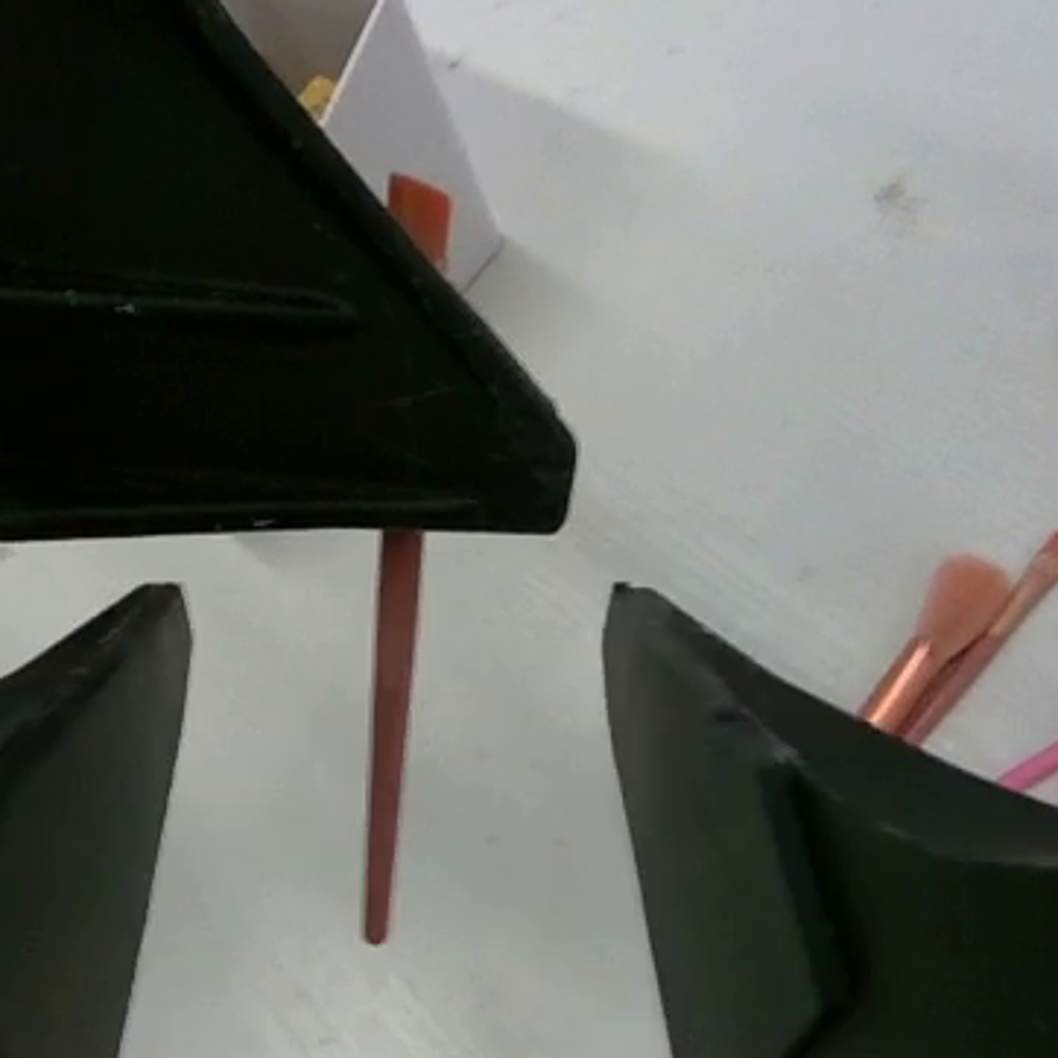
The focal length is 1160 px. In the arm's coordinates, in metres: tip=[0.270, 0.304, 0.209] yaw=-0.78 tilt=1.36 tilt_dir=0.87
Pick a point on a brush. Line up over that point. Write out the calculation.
Brush: pixel (968, 585)
Going straight down, the gripper lands at: (390, 609)
Error right in the picture: about 0.089 m
Error up in the picture: about 0.061 m
Picture right, in the arm's axes = (cos(yaw), sin(yaw)) = (cos(-0.78), sin(-0.78)) = (0.711, -0.703)
Picture up, in the arm's axes = (-sin(yaw), cos(yaw)) = (0.703, 0.711)
Move = error right * picture right + error up * picture up = 0.089 * (0.711, -0.703) + 0.061 * (0.703, 0.711) = (0.106, -0.019) m
New position = tip + move = (0.270, 0.304) + (0.106, -0.019) = (0.376, 0.285) m
Distance to move = sqrt(0.106^2 + (-0.019)^2) = 0.108 m
Lined up to begin with (within 0.02 m)? 0.108 >= 0.02, so no
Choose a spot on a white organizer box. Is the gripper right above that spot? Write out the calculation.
White organizer box: pixel (320, 7)
Going straight down, the gripper lands at: (390, 609)
Error right in the picture: about -0.069 m
Error up in the picture: about 0.251 m
Picture right, in the arm's axes = (cos(yaw), sin(yaw)) = (cos(-0.78), sin(-0.78)) = (0.711, -0.703)
Picture up, in the arm's axes = (-sin(yaw), cos(yaw)) = (0.703, 0.711)
Move = error right * picture right + error up * picture up = -0.069 * (0.711, -0.703) + 0.251 * (0.703, 0.711) = (0.127, 0.227) m
New position = tip + move = (0.270, 0.304) + (0.127, 0.227) = (0.397, 0.531) m
Distance to move = sqrt(0.127^2 + 0.227^2) = 0.260 m
Lined up (within 0.02 m)? 0.260 >= 0.02, so no
